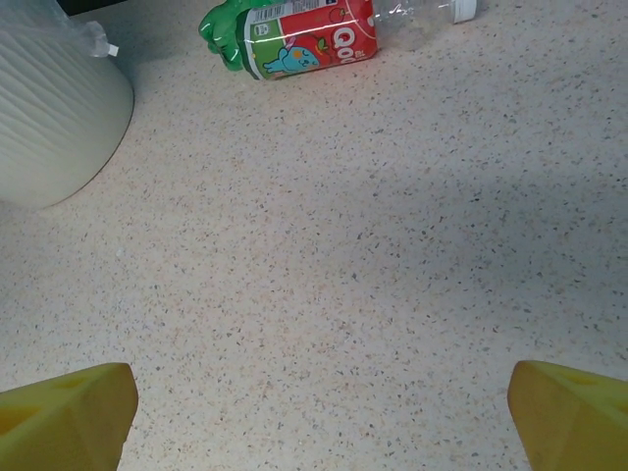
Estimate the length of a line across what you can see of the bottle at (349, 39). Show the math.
Real size ≈ 22.0 cm
Edges: (205, 39), (428, 39)
Size in the image = 428 − 205 = 223 px
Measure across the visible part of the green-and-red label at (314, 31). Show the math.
Real size ≈ 11.9 cm
Edges: (240, 48), (373, 19)
Size in the image = √((373 − 240)² + (48 − 19)²) = 136 px
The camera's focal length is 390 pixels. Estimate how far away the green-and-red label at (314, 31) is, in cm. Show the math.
Depth = focal length × real size ÷ size in the image = 390 × 11.9 ÷ 136 = 34.1 cm
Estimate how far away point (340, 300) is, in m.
0.280
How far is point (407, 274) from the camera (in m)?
0.268
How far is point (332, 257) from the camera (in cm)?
29.6
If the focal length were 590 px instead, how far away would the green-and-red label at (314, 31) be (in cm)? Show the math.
Depth = focal length × real size ÷ size in the image = 590 × 11.9 ÷ 136 = 51.6 cm
